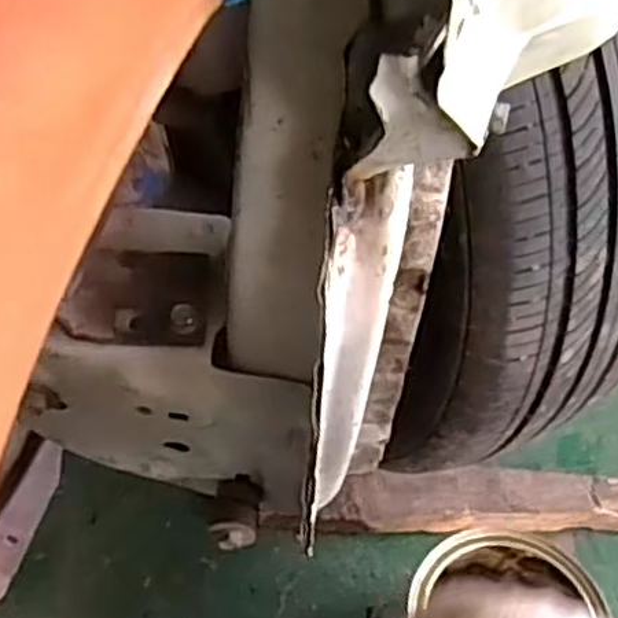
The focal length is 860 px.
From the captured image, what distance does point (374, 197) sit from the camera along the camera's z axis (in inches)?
12.58

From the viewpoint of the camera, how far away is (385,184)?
31.7 cm

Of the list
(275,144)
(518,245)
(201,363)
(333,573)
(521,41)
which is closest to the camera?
(521,41)

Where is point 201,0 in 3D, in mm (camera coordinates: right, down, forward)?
(-17, -49, 134)

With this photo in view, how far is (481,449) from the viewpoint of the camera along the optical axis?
68.7cm

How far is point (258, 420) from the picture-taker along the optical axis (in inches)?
14.80

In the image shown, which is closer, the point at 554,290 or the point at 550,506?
the point at 554,290

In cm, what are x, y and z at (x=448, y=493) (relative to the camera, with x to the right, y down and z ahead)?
(14.6, 19.3, 91.2)

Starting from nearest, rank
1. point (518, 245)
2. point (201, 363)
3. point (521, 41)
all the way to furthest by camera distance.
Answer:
point (521, 41)
point (201, 363)
point (518, 245)

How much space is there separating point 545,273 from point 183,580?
510 mm

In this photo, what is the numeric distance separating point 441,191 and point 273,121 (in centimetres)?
8.5

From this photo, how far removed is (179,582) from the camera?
865 mm

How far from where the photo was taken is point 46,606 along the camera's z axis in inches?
33.37

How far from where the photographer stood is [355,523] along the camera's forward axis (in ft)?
2.932

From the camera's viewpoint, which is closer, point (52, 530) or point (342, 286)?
point (342, 286)

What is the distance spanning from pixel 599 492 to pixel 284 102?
730 mm

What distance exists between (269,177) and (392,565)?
66.1cm

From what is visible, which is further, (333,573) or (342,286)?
(333,573)

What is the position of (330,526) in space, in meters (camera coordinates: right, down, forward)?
(0.022, 0.227, 0.907)

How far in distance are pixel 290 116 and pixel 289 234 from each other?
44mm

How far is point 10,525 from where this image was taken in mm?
772

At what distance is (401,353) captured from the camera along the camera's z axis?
403mm

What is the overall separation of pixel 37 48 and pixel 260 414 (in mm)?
280
